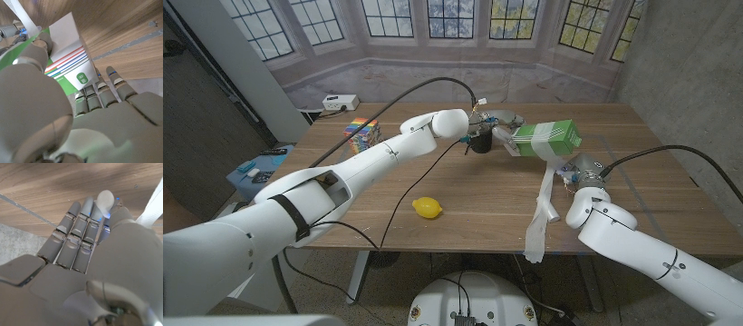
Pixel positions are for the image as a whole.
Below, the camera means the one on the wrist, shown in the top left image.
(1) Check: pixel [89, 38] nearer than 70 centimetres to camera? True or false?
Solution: true
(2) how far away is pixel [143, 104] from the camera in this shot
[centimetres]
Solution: about 6.8 centimetres
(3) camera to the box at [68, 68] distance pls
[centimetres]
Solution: about 11.7 centimetres
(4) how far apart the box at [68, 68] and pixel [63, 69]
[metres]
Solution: about 0.006 metres
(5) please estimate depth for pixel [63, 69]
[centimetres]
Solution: about 11.7 centimetres
